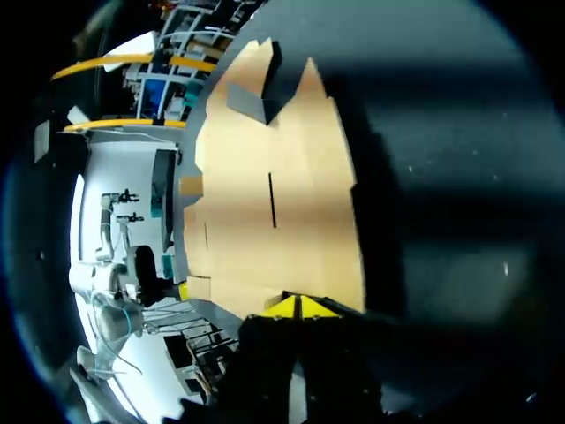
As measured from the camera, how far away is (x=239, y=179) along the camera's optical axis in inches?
7.13

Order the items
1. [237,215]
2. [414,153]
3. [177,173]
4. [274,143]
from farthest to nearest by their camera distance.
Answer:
1. [177,173]
2. [237,215]
3. [274,143]
4. [414,153]

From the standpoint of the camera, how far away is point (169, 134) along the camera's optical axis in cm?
254.3

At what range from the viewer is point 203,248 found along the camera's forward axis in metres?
0.290

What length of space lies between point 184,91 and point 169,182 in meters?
1.832

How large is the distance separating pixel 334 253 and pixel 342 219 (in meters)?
0.019

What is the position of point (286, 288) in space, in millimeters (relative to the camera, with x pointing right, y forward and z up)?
(-6, 130, -45)

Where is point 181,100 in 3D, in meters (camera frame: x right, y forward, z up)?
(-1.763, 1.948, 1.960)

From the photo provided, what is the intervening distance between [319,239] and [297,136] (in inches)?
2.84

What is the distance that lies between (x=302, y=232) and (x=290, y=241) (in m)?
0.013

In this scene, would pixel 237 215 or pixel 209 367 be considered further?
pixel 209 367

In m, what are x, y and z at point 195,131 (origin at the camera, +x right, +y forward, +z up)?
(-0.269, 0.398, 0.258)

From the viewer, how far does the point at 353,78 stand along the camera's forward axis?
8.3cm

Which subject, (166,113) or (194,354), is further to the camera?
(166,113)

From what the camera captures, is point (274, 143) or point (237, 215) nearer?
point (274, 143)

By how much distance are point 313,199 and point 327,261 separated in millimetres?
37

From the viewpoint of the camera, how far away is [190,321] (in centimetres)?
142.4

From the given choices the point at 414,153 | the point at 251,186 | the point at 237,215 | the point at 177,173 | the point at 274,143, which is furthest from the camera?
the point at 177,173

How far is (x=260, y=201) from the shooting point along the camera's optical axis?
0.152m

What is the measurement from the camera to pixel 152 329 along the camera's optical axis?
3.614ft

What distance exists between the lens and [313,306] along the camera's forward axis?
0.093 meters

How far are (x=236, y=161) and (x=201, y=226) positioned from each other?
15.9 centimetres

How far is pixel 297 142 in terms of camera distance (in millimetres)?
118
